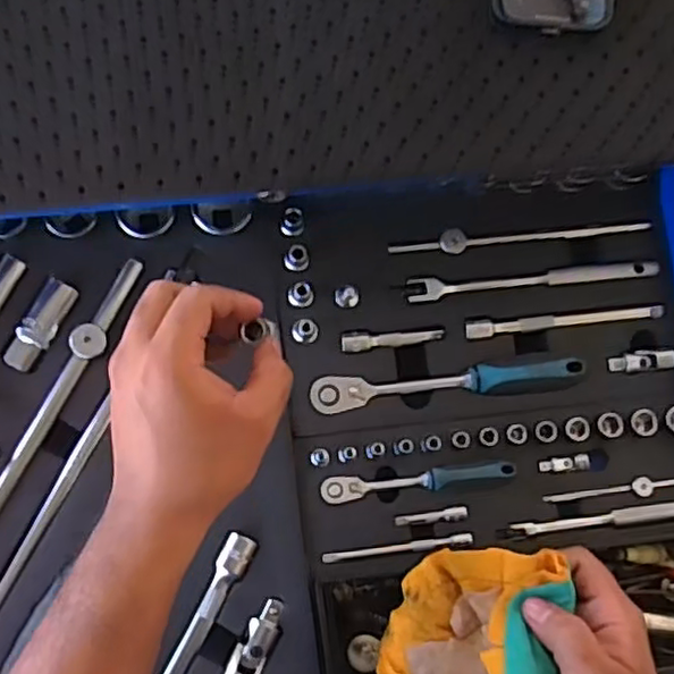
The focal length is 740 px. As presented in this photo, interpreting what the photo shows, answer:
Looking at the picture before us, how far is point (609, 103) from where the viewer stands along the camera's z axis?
0.49 meters

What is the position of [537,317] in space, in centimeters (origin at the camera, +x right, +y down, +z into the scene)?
(14.0, -1.2, 53.9)

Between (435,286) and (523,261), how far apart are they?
0.07 meters

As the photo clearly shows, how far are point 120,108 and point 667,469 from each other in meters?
0.43

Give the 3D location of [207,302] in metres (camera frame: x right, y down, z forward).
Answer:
(-0.067, -0.017, 0.381)

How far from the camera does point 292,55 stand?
1.551 ft

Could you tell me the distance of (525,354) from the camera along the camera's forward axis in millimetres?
529

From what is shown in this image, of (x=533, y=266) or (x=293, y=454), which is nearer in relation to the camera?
(x=293, y=454)

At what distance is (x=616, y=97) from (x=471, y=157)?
0.10m

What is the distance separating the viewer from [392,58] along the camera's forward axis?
479mm

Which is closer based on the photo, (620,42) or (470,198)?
(620,42)

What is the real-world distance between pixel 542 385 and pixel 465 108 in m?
0.19

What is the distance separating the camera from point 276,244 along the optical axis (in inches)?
20.68

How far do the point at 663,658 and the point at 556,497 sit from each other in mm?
144

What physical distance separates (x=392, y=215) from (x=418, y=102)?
8.7cm

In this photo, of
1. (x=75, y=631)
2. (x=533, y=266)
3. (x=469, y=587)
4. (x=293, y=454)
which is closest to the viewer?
(x=75, y=631)

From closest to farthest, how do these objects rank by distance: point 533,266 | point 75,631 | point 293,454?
1. point 75,631
2. point 293,454
3. point 533,266

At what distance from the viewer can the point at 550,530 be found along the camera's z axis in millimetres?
500

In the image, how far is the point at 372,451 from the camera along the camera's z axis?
0.50 metres

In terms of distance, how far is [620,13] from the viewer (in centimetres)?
50.1

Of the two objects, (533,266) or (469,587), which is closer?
(469,587)

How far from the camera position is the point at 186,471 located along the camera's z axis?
35.2 cm

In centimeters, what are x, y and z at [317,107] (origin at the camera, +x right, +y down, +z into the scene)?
(-1.3, -13.7, 46.6)
